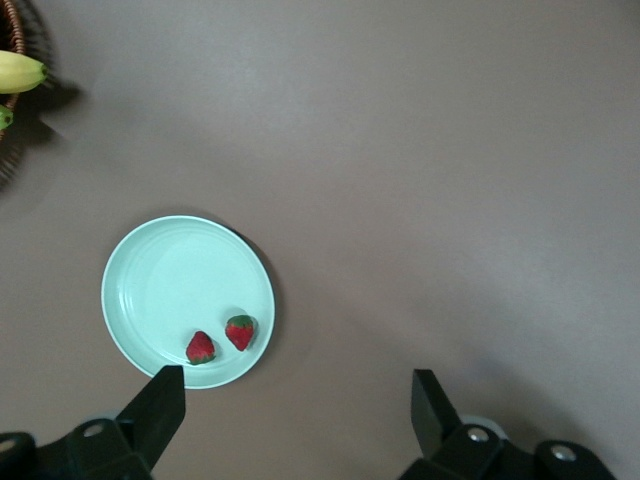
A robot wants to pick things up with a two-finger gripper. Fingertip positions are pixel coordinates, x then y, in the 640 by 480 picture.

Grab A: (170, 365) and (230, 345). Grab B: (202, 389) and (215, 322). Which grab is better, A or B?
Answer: B

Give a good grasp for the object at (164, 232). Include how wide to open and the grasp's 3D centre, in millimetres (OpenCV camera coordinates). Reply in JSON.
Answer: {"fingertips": [[182, 328], [234, 384]], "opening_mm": 90, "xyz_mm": [-135, 132, 454]}

